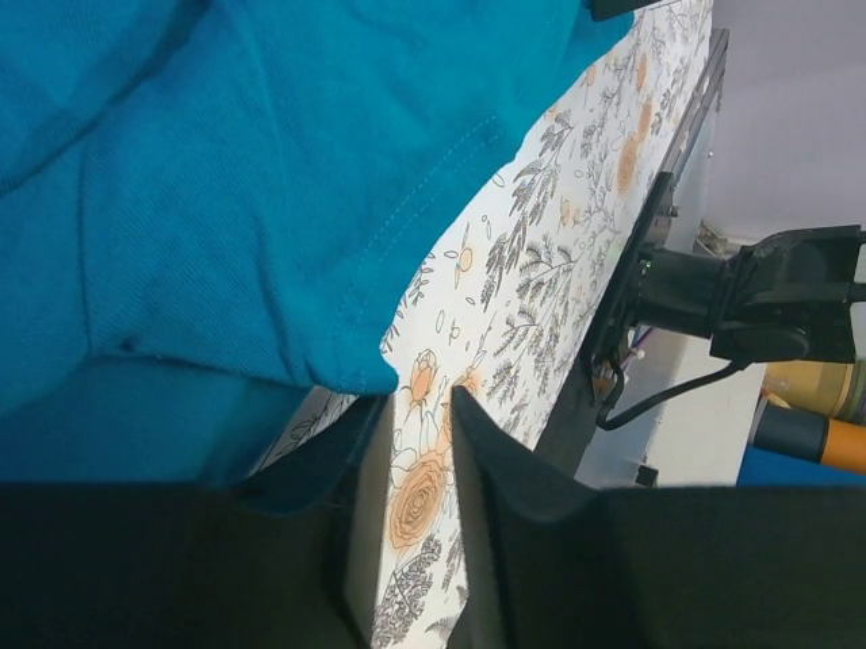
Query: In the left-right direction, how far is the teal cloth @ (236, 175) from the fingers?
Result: It's 1.1 in to the left.
